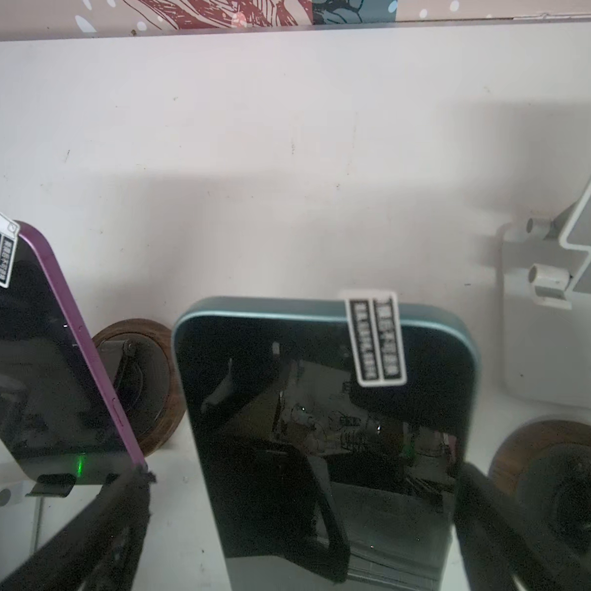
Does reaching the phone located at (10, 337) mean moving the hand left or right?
Pretty sure it's left.
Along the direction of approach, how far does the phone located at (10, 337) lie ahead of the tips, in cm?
6.0 centimeters along the approach axis.
